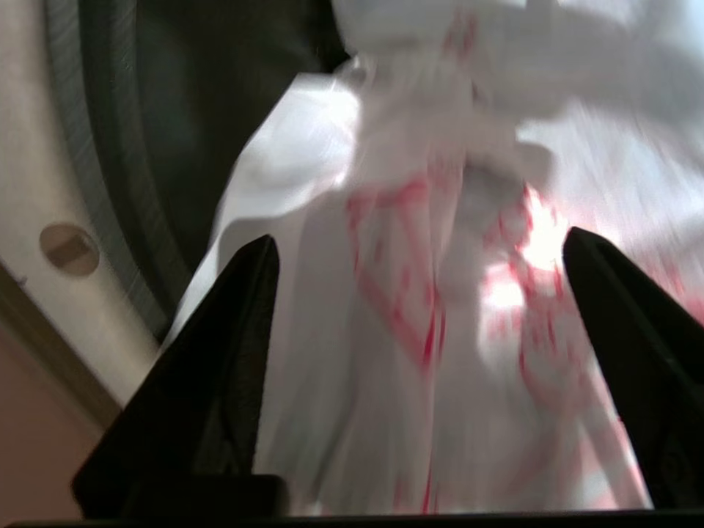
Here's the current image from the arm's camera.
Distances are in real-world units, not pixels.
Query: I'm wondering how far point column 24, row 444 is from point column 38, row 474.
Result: 3.3 cm
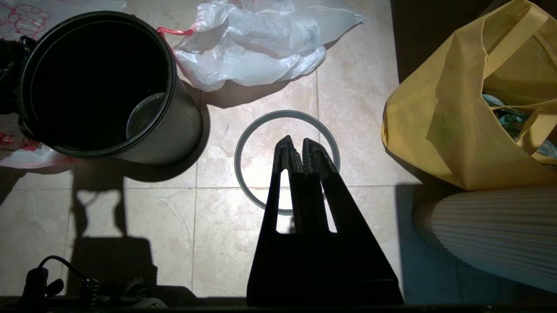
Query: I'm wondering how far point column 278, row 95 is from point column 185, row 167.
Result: 27.7 cm
